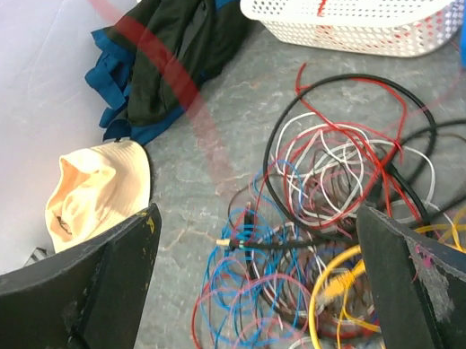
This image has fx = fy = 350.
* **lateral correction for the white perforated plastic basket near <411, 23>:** right
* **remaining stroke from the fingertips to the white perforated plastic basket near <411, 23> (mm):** 285
